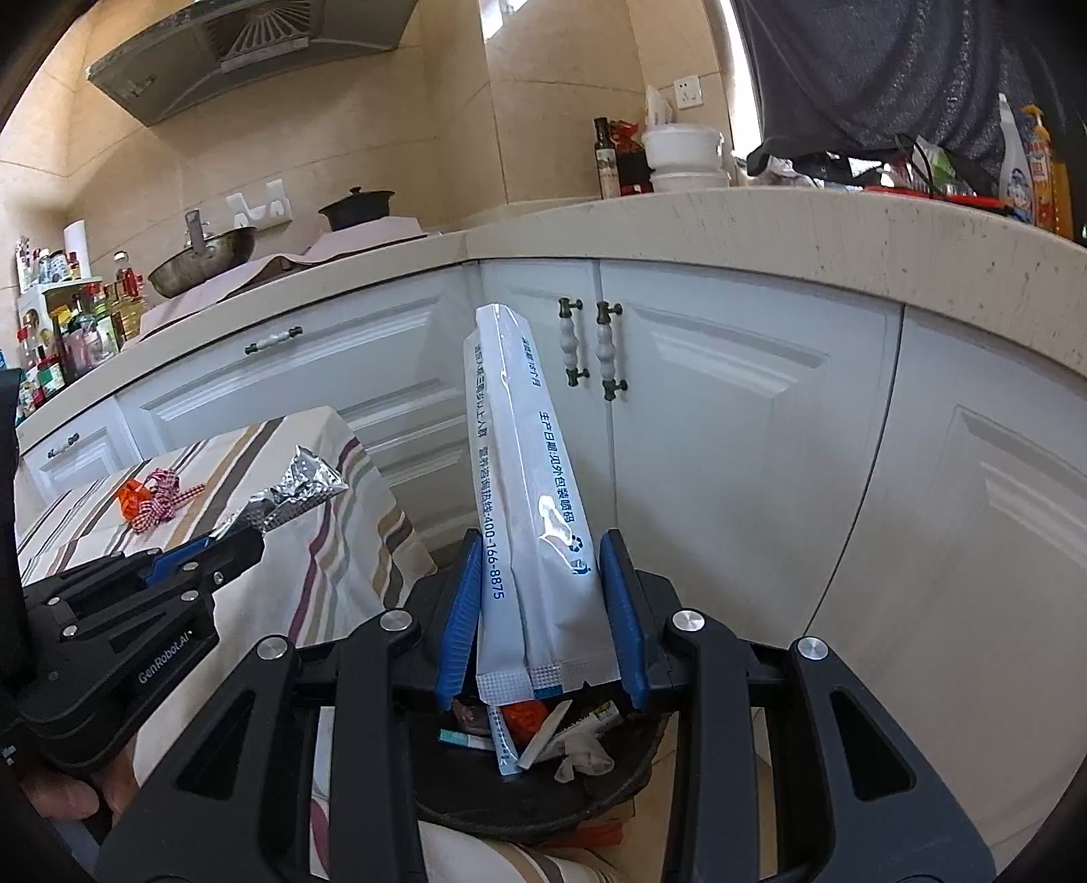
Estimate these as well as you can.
Q: I'm curious how wide the long white packet @ column 564, row 617 is.
Options: 2.3 centimetres | 4.3 centimetres
A: 2.3 centimetres
Q: Which object has the greater depth, the black pot @ column 360, row 206 or the long white packet @ column 564, row 617?
Options: the long white packet | the black pot
A: the black pot
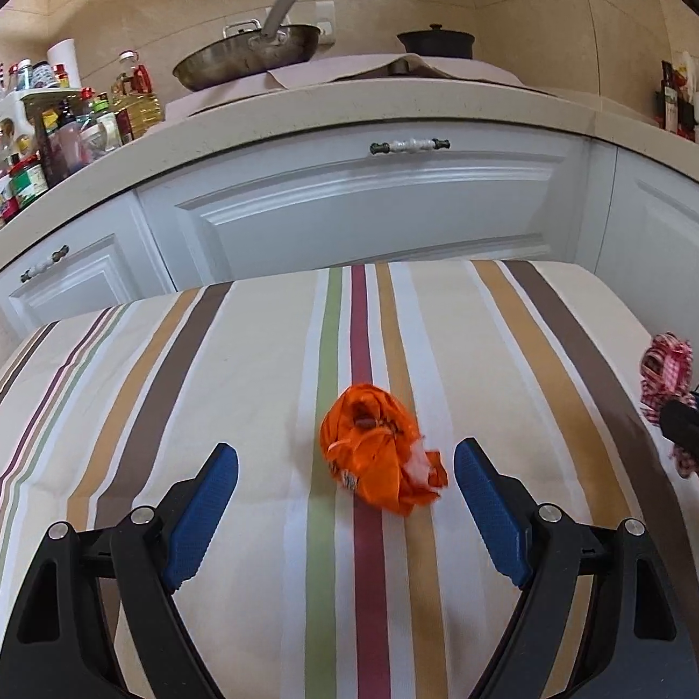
Q: I'm curious how wide the orange plastic bag @ column 371, row 442 is.
Options: 3.8 centimetres | 0.4 centimetres | 0.9 centimetres | 1.8 centimetres
A: 3.8 centimetres
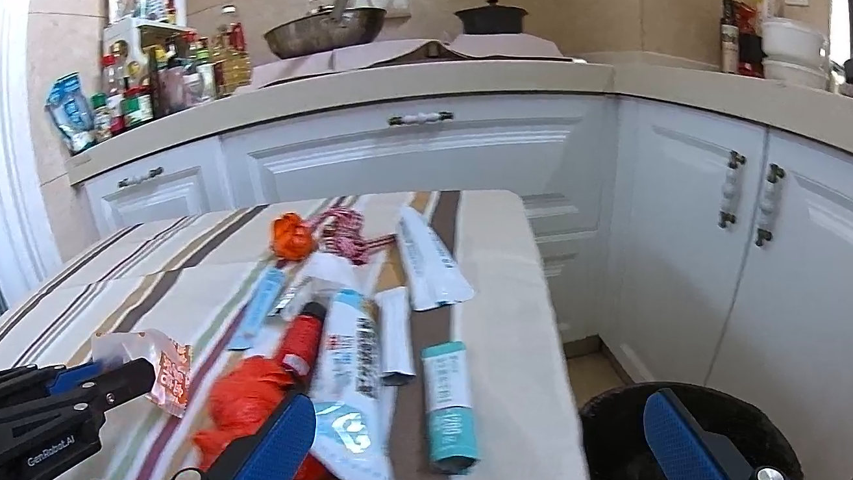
Q: I'm curious how wide the teal-ended box @ column 448, row 403 is.
Options: 2.0 centimetres | 4.1 centimetres
A: 2.0 centimetres
